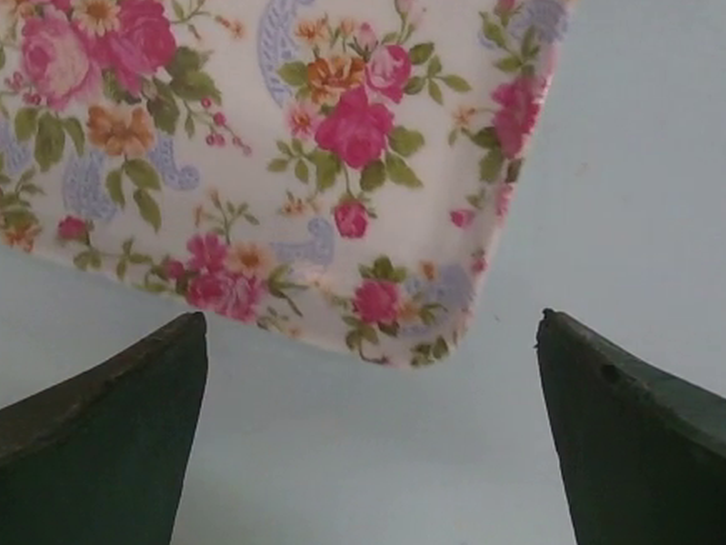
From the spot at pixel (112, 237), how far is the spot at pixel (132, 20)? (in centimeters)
7.8cm
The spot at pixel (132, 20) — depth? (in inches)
8.5in
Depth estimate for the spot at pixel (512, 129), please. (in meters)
0.194m
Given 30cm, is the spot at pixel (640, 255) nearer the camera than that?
yes
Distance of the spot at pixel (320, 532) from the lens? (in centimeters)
27.3cm
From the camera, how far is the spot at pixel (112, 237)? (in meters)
0.243m
